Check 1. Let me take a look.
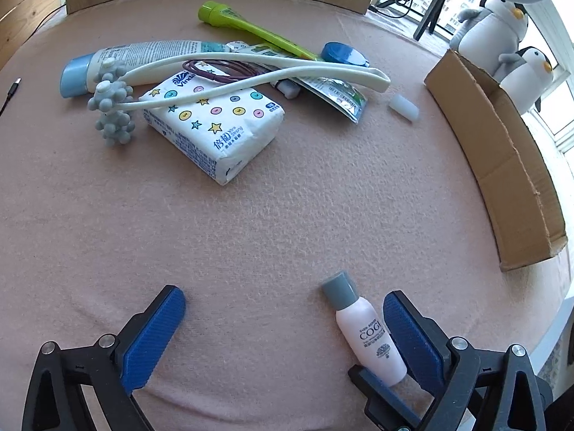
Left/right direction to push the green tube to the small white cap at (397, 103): right.
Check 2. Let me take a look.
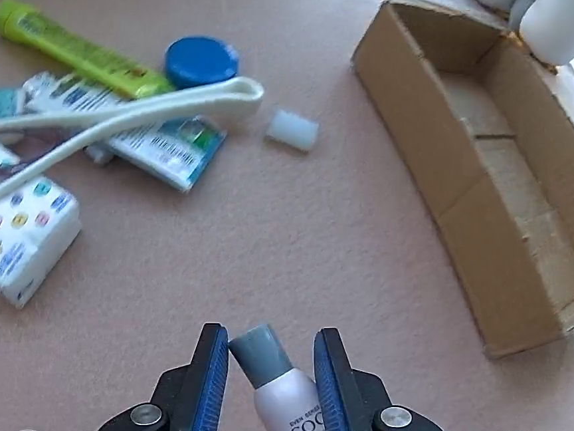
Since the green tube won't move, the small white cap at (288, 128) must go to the left in the image to meet it.
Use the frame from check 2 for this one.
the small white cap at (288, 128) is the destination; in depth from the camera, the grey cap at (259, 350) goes farther
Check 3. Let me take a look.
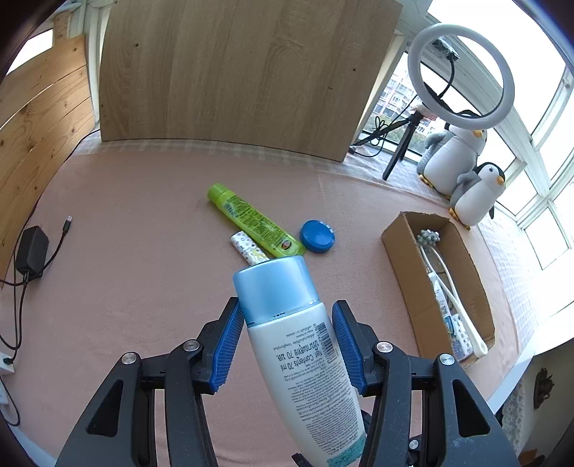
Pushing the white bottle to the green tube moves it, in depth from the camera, farther
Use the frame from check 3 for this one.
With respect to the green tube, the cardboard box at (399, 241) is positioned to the right in the frame.
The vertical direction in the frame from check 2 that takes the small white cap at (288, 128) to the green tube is up.
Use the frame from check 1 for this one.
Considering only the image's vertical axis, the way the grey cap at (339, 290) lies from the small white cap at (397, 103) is down.
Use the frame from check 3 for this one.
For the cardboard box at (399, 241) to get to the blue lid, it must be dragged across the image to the left.
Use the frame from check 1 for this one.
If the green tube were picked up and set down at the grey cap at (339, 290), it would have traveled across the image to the right.
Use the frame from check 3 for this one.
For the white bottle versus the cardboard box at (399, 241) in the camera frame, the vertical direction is down.
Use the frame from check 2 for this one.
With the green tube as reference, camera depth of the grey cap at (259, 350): closer.
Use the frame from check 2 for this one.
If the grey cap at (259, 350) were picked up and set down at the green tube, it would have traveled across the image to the left.
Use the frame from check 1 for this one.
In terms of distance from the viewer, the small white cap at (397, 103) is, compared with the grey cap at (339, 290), farther.
